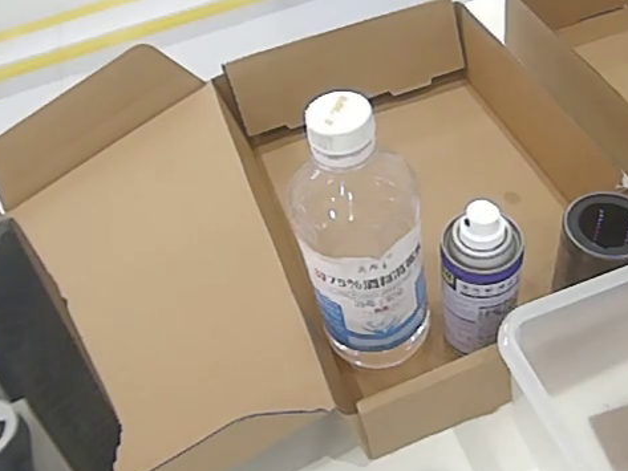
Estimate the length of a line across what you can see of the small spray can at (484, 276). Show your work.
Real span: about 4.2 cm
Edge pixels: (441, 276), (521, 276)
Span in the image = 521 - 441 = 80 px
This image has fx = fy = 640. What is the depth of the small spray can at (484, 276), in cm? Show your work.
Distance from the camera = focal length * real span / span in the image = 640 * 4.2 / 80 = 33.6 cm
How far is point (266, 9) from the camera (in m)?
2.216
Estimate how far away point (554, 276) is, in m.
0.397
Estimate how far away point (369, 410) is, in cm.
31.8
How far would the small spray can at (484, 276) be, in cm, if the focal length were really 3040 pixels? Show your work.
Distance from the camera = focal length * real span / span in the image = 3040 * 4.2 / 80 = 159.6 cm
